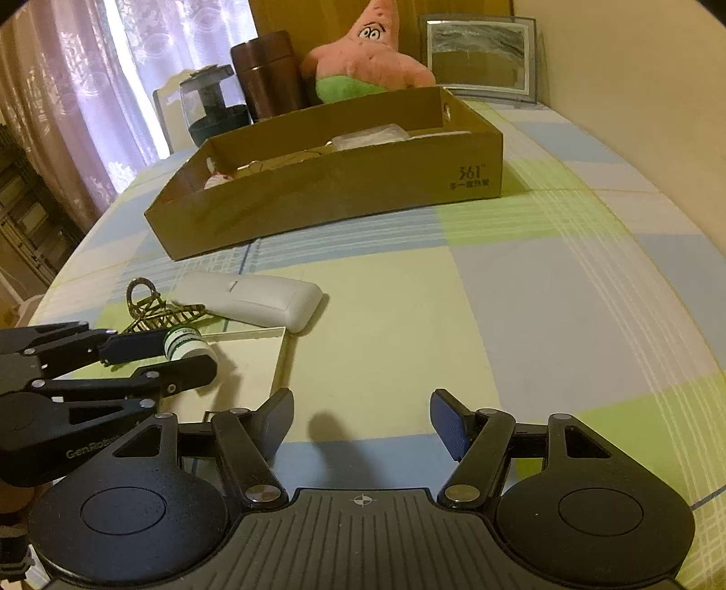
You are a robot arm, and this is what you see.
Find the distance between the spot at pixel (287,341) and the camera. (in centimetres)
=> That's 21 cm.
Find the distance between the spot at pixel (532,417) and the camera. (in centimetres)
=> That's 15 cm.
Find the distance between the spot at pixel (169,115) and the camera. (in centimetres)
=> That's 106 cm.
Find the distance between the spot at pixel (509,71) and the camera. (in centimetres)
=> That's 43 cm.
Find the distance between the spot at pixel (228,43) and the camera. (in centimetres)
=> That's 103 cm.
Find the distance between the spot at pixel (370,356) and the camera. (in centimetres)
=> That's 20 cm.
